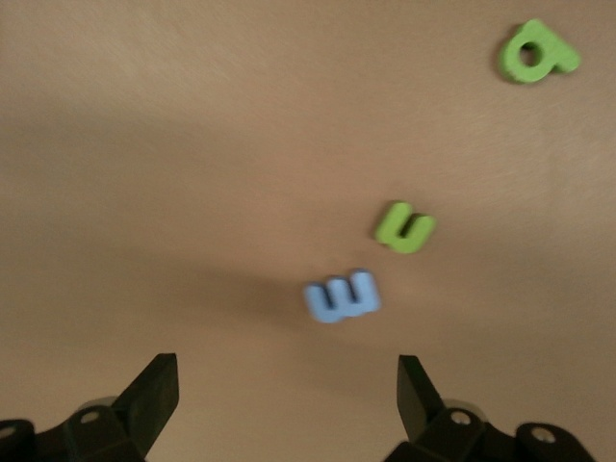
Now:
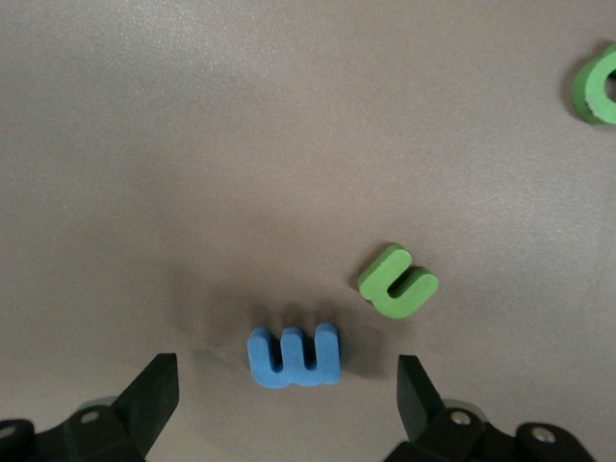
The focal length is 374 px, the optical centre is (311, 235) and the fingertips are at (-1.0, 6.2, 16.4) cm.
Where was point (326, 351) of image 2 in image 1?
[365, 287]
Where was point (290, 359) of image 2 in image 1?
[339, 299]
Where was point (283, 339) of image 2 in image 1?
[330, 284]
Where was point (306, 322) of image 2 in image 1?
[344, 270]
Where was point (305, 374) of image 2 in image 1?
[354, 307]
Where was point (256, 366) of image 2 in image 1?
[314, 309]
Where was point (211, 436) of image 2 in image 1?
[291, 369]
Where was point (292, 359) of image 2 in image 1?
[341, 298]
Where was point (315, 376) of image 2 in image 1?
[362, 307]
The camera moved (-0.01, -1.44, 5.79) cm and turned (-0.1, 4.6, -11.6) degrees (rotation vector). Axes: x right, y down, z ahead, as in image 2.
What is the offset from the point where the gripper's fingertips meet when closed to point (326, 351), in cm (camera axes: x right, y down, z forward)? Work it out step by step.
Match in image 1: (365, 287)
Lens distortion: small
Corrected for the turn = (365, 287) rotated by (0.1, -4.6, 11.6) degrees = (323, 293)
Disparity in y = 293 − 351 = -58 px
Pixels from centre = 293 − 235 = 58 px
Depth = (focal length × move down − pixels from centre × move ahead) ÷ disparity = (374 × (-1.44) − 58 × 5.79) ÷ (-58) = (-538.56 − 335.82) ÷ (-58) = -874.38 ÷ (-58) = 15.1 cm
Right of the camera = (x − centre x) × depth ÷ focal length = (326 − 311) × 15.1 ÷ 374 = 0.6 cm
Down from the camera = (y − centre y) × depth ÷ focal length = (351 − 235) × 15.1 ÷ 374 = 4.7 cm
Offset = (right, down, depth) − fingertips = (0.6, 4.7, 15.1) − (-1.0, 6.2, 16.4) = (1.6, -1.5, -1.3) cm
If I closed now, would that point be between the fingertips? maybe
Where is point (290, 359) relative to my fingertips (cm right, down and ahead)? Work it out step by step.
Match in image 1: (339, 299)
Lens distortion: small
Corrected for the turn = (339, 299) rotated by (0.1, -4.6, 11.6) degrees = (296, 300)
Disparity in y = 300 − 359 = -59 px
Pixels from centre = 300 − 235 = 65 px
Depth = (focal length × move down − pixels from centre × move ahead) ÷ disparity = (374 × (-1.44) − 65 × 5.79) ÷ (-59) = (-538.56 − 376.35) ÷ (-59) = -914.91 ÷ (-59) = 15.5 cm
Right of the camera = (x − centre x) × depth ÷ focal length = (290 − 311) × 15.5 ÷ 374 = -0.9 cm
Down from the camera = (y − centre y) × depth ÷ focal length = (359 − 235) × 15.5 ÷ 374 = 5.1 cm
Offset = (right, down, depth) − fingertips = (-0.9, 5.1, 15.5) − (-1.0, 6.2, 16.4) = (0.1, -1.1, -0.9) cm
If I closed now, would that point be between the fingertips? maybe
